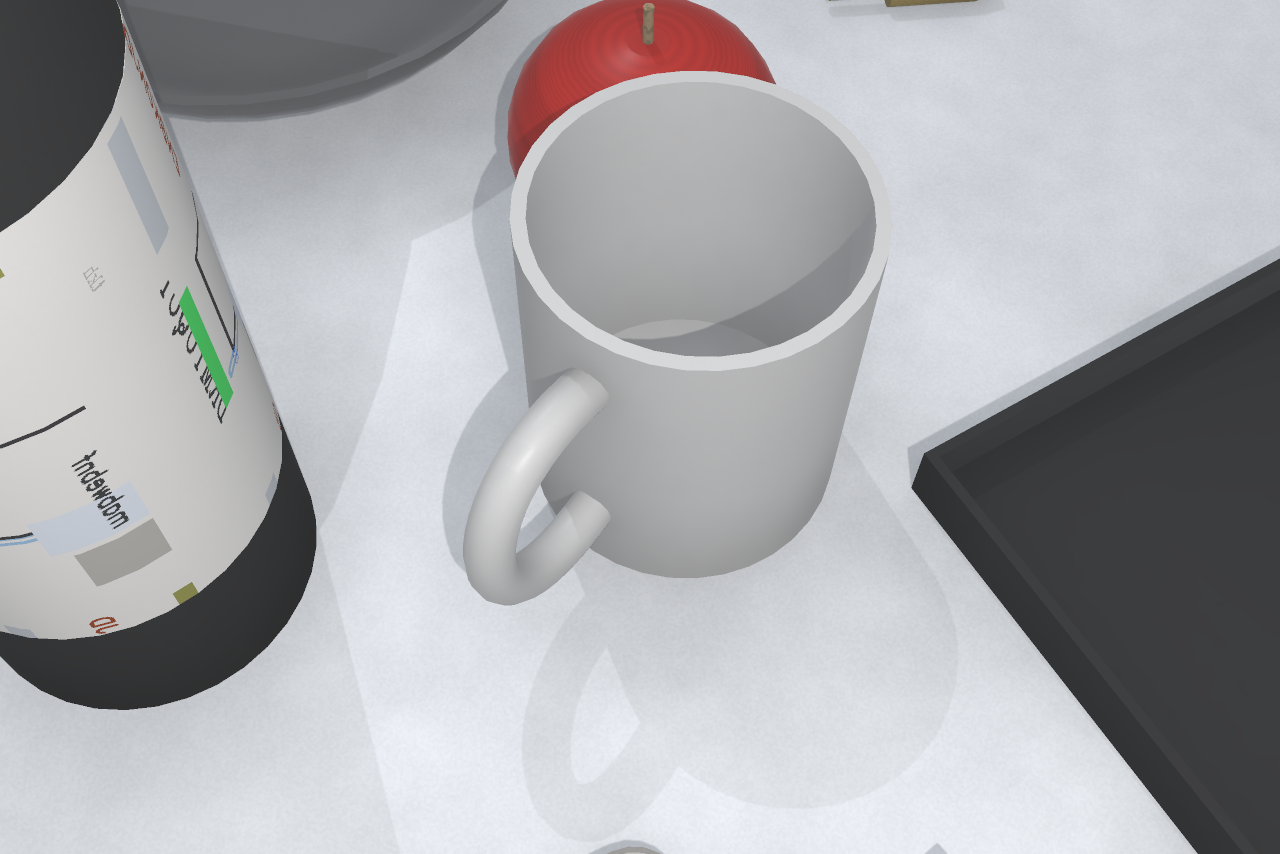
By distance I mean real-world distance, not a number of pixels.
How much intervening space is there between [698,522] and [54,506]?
12.8 centimetres

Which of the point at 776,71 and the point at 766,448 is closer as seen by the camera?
the point at 766,448

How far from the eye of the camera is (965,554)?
330 millimetres

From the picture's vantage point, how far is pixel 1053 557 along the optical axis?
32.7 cm

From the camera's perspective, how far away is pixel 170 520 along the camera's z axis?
257 millimetres

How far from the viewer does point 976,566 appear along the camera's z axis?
32.8 centimetres

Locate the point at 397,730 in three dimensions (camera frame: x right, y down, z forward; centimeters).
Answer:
(-5.2, 6.5, 30.8)

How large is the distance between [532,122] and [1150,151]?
176mm

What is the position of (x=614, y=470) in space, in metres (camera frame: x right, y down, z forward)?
(-0.005, 0.009, 0.291)

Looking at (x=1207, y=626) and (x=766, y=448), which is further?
(x=1207, y=626)

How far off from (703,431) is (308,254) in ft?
0.488

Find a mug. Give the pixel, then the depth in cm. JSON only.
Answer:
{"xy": [683, 269], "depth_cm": 34.1}

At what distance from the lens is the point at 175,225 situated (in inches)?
8.85

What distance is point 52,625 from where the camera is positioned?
0.882 ft

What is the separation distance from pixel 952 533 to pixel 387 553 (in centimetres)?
13.0

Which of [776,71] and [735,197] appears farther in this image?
[776,71]

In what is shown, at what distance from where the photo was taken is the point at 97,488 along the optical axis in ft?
0.777

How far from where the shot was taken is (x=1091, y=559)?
0.327 m
